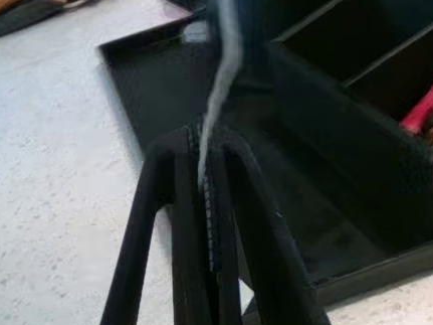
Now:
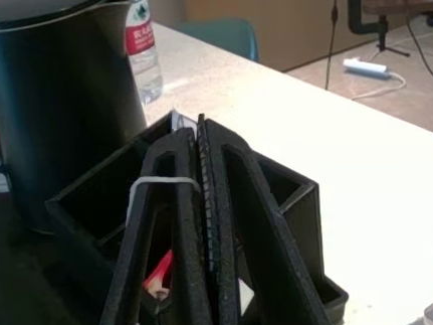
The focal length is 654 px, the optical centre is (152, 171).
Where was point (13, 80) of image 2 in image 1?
out of view
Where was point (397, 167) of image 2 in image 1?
out of view
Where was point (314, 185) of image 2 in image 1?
out of view
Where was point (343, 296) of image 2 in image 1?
out of view
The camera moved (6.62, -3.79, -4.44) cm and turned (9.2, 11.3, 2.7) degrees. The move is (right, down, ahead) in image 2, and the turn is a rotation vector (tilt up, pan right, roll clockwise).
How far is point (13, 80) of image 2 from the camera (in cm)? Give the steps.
In image 1: out of view, so can't triangulate
Depth ~ 48.9 cm
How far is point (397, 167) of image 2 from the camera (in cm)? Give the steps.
In image 1: out of view, so can't triangulate
Depth ~ 54.8 cm
